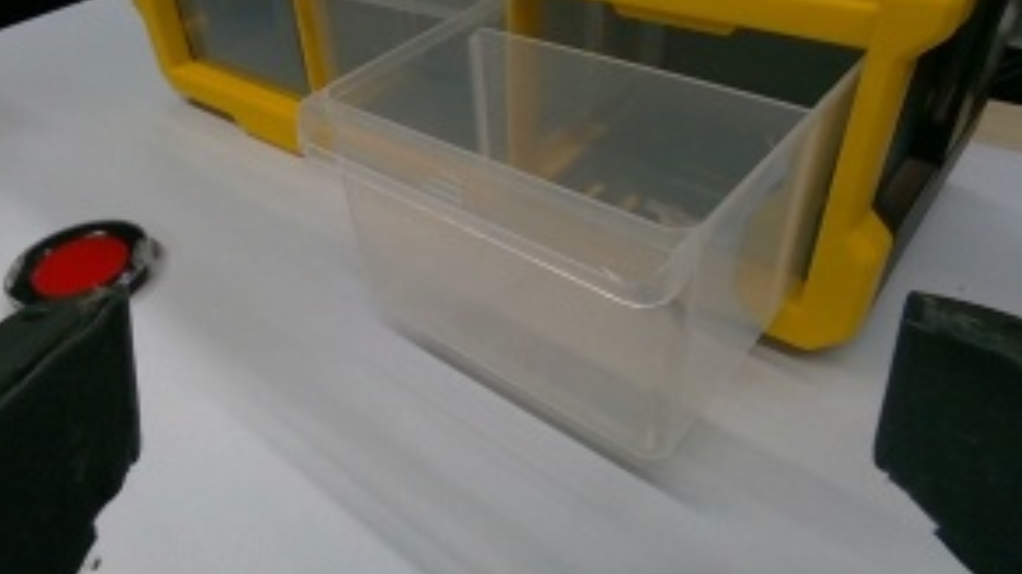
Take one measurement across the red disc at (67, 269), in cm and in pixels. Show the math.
Actual size: about 4.1 cm
Endpoints: (32, 281), (128, 249)
Apparent size = sqrt((128 - 32)^2 + (281 - 249)^2) = 101 px
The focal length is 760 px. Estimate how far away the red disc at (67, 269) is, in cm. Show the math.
Depth = focal length * actual size / apparent size = 760 * 4.1 / 101 = 30.9 cm
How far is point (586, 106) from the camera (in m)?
0.241
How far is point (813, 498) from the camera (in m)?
0.213
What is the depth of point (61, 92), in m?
0.501
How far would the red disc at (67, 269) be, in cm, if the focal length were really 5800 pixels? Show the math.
Depth = focal length * actual size / apparent size = 5800 * 4.1 / 101 = 235.4 cm
